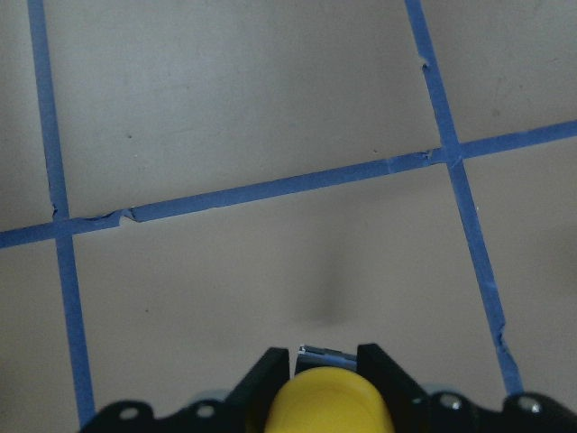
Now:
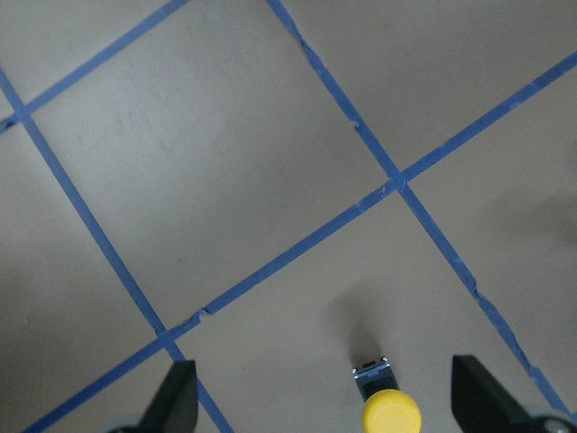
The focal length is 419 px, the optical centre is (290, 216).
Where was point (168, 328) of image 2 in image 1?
[71, 216]
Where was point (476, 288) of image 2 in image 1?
[502, 332]
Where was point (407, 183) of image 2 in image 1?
[463, 160]
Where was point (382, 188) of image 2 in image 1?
[428, 153]
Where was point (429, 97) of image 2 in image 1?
[529, 69]
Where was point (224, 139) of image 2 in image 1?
[255, 15]
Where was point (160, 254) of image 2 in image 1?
[107, 119]
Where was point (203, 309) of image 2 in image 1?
[129, 210]
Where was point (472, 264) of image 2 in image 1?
[508, 299]
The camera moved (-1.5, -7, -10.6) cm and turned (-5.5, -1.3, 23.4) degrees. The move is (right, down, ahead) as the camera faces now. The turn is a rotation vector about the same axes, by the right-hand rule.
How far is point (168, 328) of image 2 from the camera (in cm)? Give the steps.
Match in image 1: (71, 216)
Lens distortion: small
Corrected for the turn = (71, 216) rotated by (5.5, 1.3, -23.4) degrees = (93, 261)
Parallax in x = 93 − 168 = -75 px
Pixels from centre = 93 − 290 = -197 px
Depth = (focal length × move right − pixels from centre × move ahead) ÷ parallax = (419 × (-1.5) − (-197) × (-10.6)) ÷ (-75) = (-628.5 − 2088.2) ÷ (-75) = -2716.7 ÷ (-75) = 36.2 cm
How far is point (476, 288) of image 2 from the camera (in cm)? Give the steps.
Match in image 1: (502, 332)
Lens distortion: small
Corrected for the turn = (502, 332) rotated by (5.5, 1.3, -23.4) degrees = (532, 197)
Parallax in y = 197 − 288 = -91 px
Pixels from centre = 197 − 216 = -19 px
Depth = (focal length × move down − pixels from centre × move ahead) ÷ parallax = (419 × (-7) − (-19) × (-10.6)) ÷ (-91) = (-2933 − 201.4) ÷ (-91) = -3134.4 ÷ (-91) = 34.4 cm
